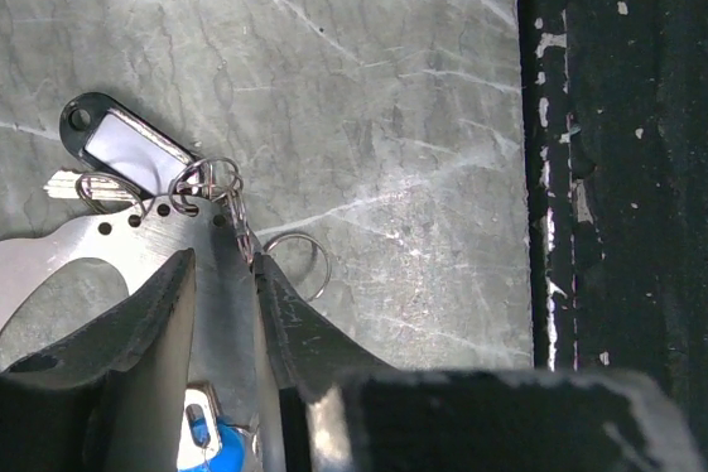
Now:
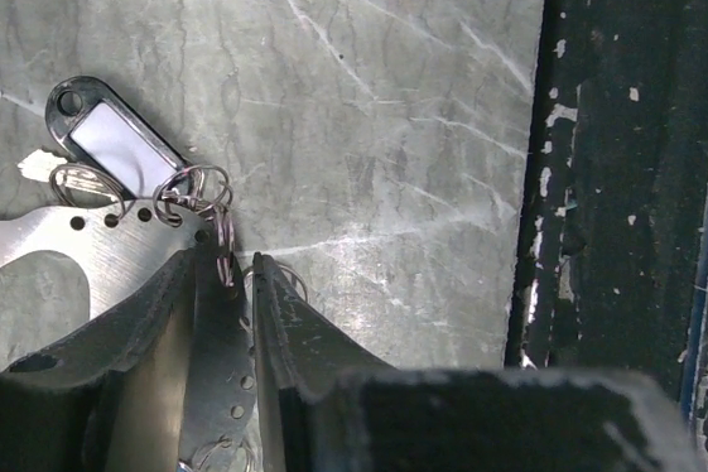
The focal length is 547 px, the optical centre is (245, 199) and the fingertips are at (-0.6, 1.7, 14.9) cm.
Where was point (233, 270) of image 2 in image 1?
[254, 246]
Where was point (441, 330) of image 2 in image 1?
[463, 271]
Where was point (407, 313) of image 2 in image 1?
[427, 261]
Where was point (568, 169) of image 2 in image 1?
[566, 96]
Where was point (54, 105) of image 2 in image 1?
[66, 123]
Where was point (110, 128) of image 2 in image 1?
[119, 135]
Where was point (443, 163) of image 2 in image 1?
[439, 112]
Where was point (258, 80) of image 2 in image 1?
[246, 68]
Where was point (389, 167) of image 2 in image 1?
[386, 126]
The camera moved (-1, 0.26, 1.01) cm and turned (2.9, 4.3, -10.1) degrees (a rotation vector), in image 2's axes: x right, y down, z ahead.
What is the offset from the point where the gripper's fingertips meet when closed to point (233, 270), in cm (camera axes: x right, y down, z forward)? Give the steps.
In image 1: (254, 246)
Lens distortion: small
Without the rotation = (254, 246) rotated by (-2.9, -4.3, 10.1) degrees = (202, 271)
Shift in x = 202 - 233 = -31 px
Pixels from centre = 202 - 245 = -43 px
Depth = (focal length * move right - pixels from centre * move ahead) / shift = (547 * (-1) - (-43) * 1.01) / (-31) = (-547 - (-43.43)) / (-31) = -503.57 / (-31) = 16.2 cm
Right of the camera = (x - centre x) * depth / focal length = (233 - 245) * 16.2 / 547 = -0.4 cm
Down from the camera = (y - centre y) * depth / focal length = (270 - 199) * 16.2 / 547 = 2.1 cm
From the fingertips = (right, down, depth) - fingertips = (-0.4, 2.1, 16.2) - (-0.6, 1.7, 14.9) = (0.2, 0.4, 1.3) cm
If I closed now, would that point be between the fingertips? maybe
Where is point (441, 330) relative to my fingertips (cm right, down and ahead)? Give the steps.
In image 1: (463, 271)
Lens distortion: small
Without the rotation = (463, 271) rotated by (-2.9, -4.3, 10.1) degrees = (401, 330)
Shift in x = 401 - 441 = -40 px
Pixels from centre = 401 - 245 = 156 px
Depth = (focal length * move right - pixels from centre * move ahead) / shift = (547 * (-1) - 156 * 1.01) / (-40) = (-547 - 157.56) / (-40) = -704.56 / (-40) = 17.6 cm
Right of the camera = (x - centre x) * depth / focal length = (441 - 245) * 17.6 / 547 = 6.3 cm
Down from the camera = (y - centre y) * depth / focal length = (330 - 199) * 17.6 / 547 = 4.2 cm
From the fingertips = (right, down, depth) - fingertips = (6.3, 4.2, 17.6) - (-0.6, 1.7, 14.9) = (6.9, 2.5, 2.7) cm
If I closed now, would that point be between the fingertips? no
